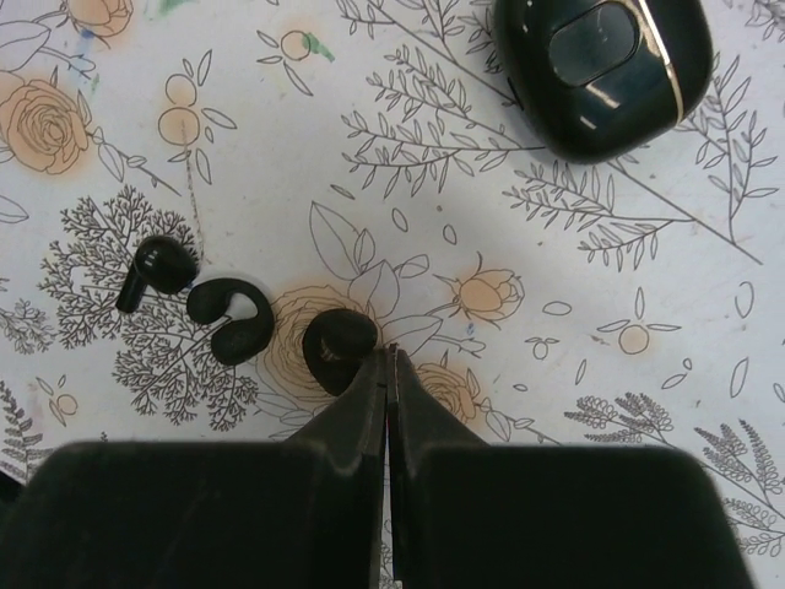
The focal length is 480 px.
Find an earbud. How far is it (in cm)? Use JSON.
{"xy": [337, 342], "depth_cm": 14.7}
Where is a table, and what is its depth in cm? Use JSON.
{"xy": [245, 160], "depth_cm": 14.3}
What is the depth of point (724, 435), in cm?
15.1
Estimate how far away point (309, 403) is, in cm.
15.8
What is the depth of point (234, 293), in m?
0.149
